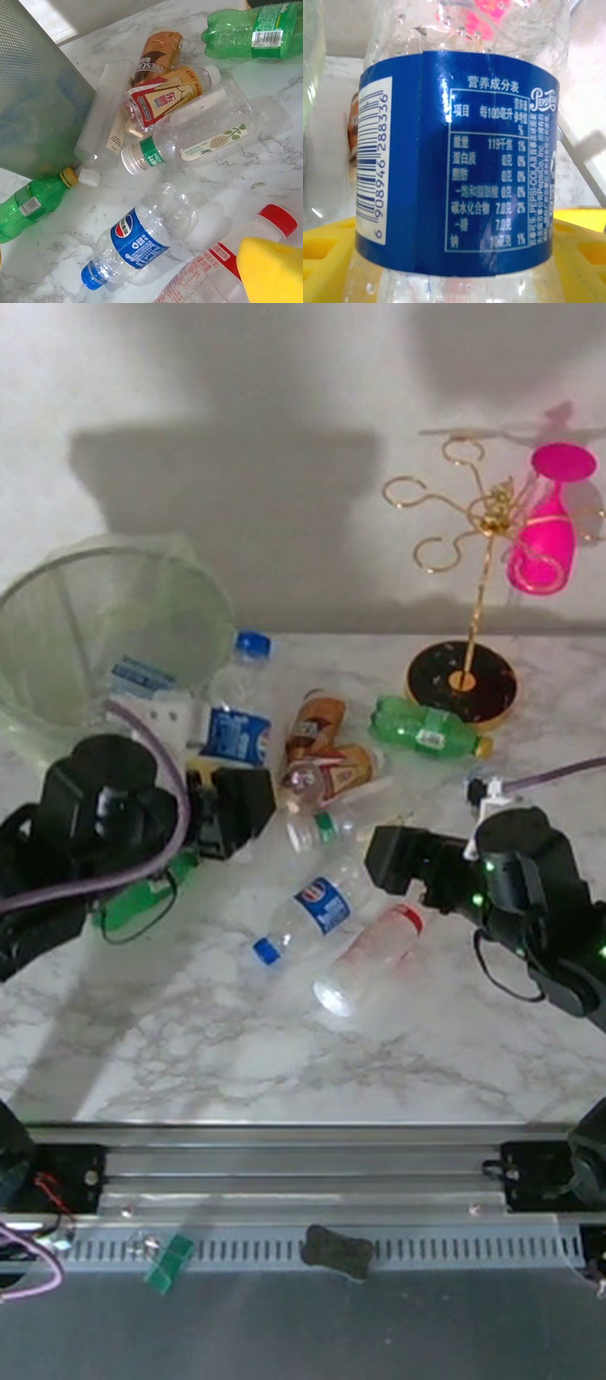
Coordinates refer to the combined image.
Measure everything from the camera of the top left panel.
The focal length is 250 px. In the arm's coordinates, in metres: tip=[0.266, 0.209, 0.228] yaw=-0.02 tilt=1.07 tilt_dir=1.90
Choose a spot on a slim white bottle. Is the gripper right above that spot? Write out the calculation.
Slim white bottle: at (102, 120)
Spot straight below the gripper: (220, 279)
Error right in the picture ~ -0.126 m
Error up in the picture ~ 0.218 m
Picture right, in the arm's axes = (cos(yaw), sin(yaw)) = (cos(-0.02), sin(-0.02)) = (1.000, -0.020)
Picture up, in the arm's axes = (-sin(yaw), cos(yaw)) = (0.020, 1.000)
Move = error right * picture right + error up * picture up = -0.126 * (1.000, -0.020) + 0.218 * (0.020, 1.000) = (-0.122, 0.221) m
New position = tip + move = (0.266, 0.209) + (-0.122, 0.221) = (0.144, 0.430) m
Length of the move = sqrt((-0.122)**2 + 0.221**2) = 0.252 m
Lined up (within 0.02 m)? 0.252 >= 0.02, so no
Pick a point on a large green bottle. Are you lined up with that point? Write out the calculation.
Large green bottle: at (256, 28)
Spot straight below the gripper: (220, 279)
Error right in the picture ~ 0.096 m
Error up in the picture ~ 0.260 m
Picture right, in the arm's axes = (cos(yaw), sin(yaw)) = (cos(-0.02), sin(-0.02)) = (1.000, -0.020)
Picture up, in the arm's axes = (-sin(yaw), cos(yaw)) = (0.020, 1.000)
Move = error right * picture right + error up * picture up = 0.096 * (1.000, -0.020) + 0.260 * (0.020, 1.000) = (0.101, 0.258) m
New position = tip + move = (0.266, 0.209) + (0.101, 0.258) = (0.367, 0.467) m
Length of the move = sqrt(0.101**2 + 0.258**2) = 0.277 m
Lined up (within 0.02 m)? 0.277 >= 0.02, so no
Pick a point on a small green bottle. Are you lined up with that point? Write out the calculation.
Small green bottle: at (29, 205)
Spot straight below the gripper: (220, 279)
Error right in the picture ~ -0.258 m
Error up in the picture ~ 0.109 m
Picture right, in the arm's axes = (cos(yaw), sin(yaw)) = (cos(-0.02), sin(-0.02)) = (1.000, -0.020)
Picture up, in the arm's axes = (-sin(yaw), cos(yaw)) = (0.020, 1.000)
Move = error right * picture right + error up * picture up = -0.258 * (1.000, -0.020) + 0.109 * (0.020, 1.000) = (-0.256, 0.114) m
New position = tip + move = (0.266, 0.209) + (-0.256, 0.114) = (0.010, 0.323) m
Length of the move = sqrt((-0.256)**2 + 0.114**2) = 0.280 m
Lined up (within 0.02 m)? 0.280 >= 0.02, so no
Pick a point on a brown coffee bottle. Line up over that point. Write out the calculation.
Brown coffee bottle: at (158, 57)
Spot straight below the gripper: (220, 279)
Error right in the picture ~ -0.026 m
Error up in the picture ~ 0.289 m
Picture right, in the arm's axes = (cos(yaw), sin(yaw)) = (cos(-0.02), sin(-0.02)) = (1.000, -0.020)
Picture up, in the arm's axes = (-sin(yaw), cos(yaw)) = (0.020, 1.000)
Move = error right * picture right + error up * picture up = -0.026 * (1.000, -0.020) + 0.289 * (0.020, 1.000) = (-0.020, 0.290) m
New position = tip + move = (0.266, 0.209) + (-0.020, 0.290) = (0.246, 0.499) m
Length of the move = sqrt((-0.020)**2 + 0.290**2) = 0.291 m
Lined up to begin with (within 0.02 m)? 0.291 >= 0.02, so no
